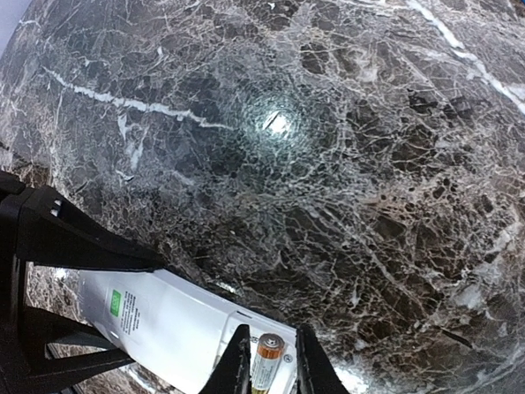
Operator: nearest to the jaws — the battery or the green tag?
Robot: the battery
